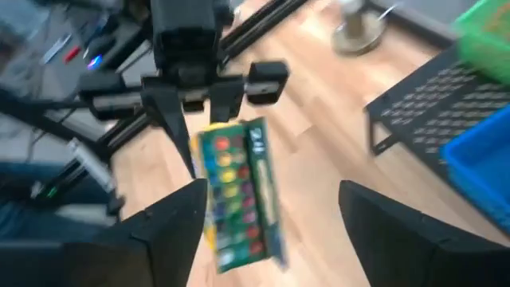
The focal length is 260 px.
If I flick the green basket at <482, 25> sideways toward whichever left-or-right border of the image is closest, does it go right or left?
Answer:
Right
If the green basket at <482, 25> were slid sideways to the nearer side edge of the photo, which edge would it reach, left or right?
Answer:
Right
